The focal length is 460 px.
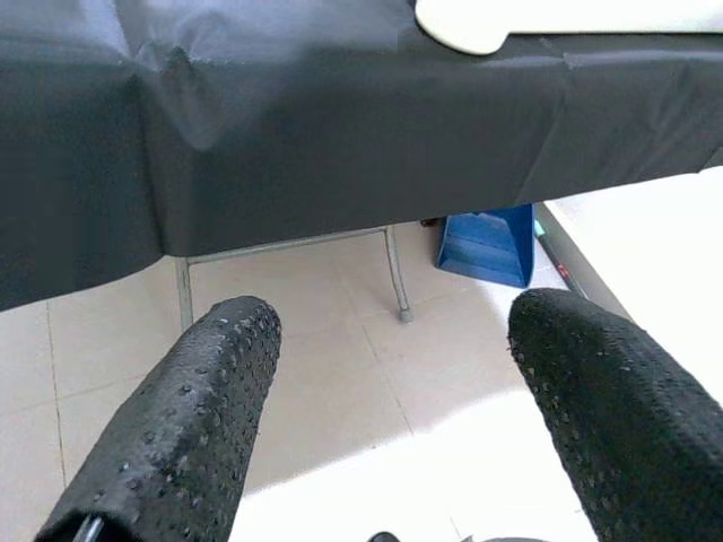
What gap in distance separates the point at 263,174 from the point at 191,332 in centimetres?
20.3

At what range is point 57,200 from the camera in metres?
0.228

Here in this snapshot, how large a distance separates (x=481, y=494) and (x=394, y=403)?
22.8 cm

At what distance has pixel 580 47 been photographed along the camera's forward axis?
32.1cm

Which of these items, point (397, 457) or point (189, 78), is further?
point (397, 457)

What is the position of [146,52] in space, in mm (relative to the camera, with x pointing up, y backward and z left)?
(101, -212, 102)

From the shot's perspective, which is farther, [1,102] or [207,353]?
[1,102]

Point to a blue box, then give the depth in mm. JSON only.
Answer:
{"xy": [488, 243], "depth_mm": 1100}

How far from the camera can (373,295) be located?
1.030 metres

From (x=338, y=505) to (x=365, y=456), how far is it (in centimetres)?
9.5

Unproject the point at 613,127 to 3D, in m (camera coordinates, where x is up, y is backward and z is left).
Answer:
(0.112, -0.358, -0.195)

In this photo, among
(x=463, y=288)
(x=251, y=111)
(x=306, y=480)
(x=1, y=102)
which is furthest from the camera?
(x=463, y=288)

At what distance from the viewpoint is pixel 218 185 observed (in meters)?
0.260

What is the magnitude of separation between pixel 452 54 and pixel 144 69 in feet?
0.563

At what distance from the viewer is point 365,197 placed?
0.312m

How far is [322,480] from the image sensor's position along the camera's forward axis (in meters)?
0.801

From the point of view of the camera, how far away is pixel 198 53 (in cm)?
21.4

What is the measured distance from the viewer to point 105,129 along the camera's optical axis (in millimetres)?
214
